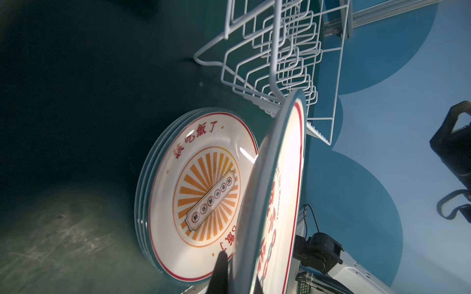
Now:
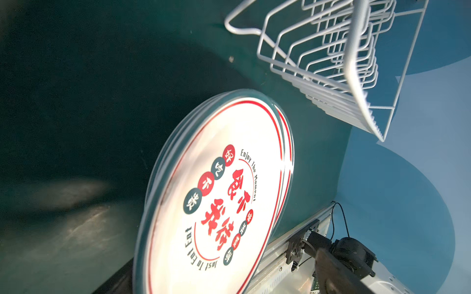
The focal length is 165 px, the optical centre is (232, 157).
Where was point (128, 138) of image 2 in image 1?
[119, 147]
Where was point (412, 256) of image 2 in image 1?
[372, 244]
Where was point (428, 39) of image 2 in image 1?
[354, 66]
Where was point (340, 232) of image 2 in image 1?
[312, 229]
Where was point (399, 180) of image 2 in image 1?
[353, 178]
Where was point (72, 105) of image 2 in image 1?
[74, 121]
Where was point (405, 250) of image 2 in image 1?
[366, 239]
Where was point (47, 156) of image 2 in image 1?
[52, 162]
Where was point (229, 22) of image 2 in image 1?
[198, 57]
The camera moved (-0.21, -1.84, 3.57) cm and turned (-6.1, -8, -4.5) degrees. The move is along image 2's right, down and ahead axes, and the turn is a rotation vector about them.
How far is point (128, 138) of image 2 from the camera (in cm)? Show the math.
In image 1: (119, 147)
Lens distortion: small
With the camera's turn undone = (119, 147) rotated by (6.1, 8, 4.5) degrees = (150, 123)
Shift in x = 150 - 128 = 22 px
Pixels from centre = 150 - 232 = -82 px
Depth = (focal length * move right - pixels from centre * move ahead) / shift = (165 * (-0.21) - (-82) * 3.57) / 22 = (-34.65 - (-292.74)) / 22 = 258.09 / 22 = 11.7 cm
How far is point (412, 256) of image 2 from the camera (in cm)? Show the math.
In image 1: (372, 244)
Lens distortion: small, but non-square pixels can throw off triangulation
Depth by eye ≈ 55.4 cm
